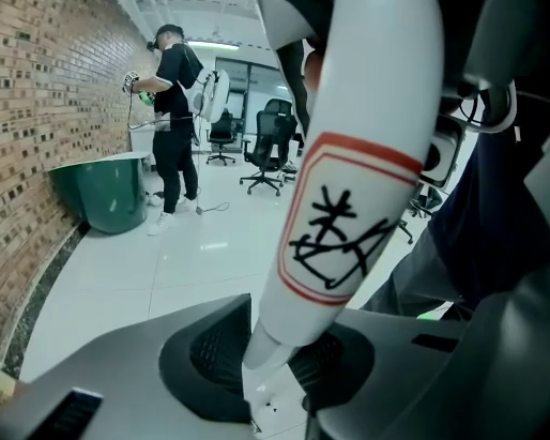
Prompt: Is it pixel (153, 215) or pixel (117, 242) that's closer to the camera?
Options: pixel (153, 215) | pixel (117, 242)
Response: pixel (117, 242)

Prompt: How far away does pixel (208, 210) sit from the point where this was shot?
Options: 1.01 m | 1.57 m | 0.66 m
Response: 1.57 m

Prompt: How far off is pixel (167, 309) from whoever took this picture?
Options: 3.26 m | 0.68 m | 1.15 m | 1.94 m
Response: 0.68 m

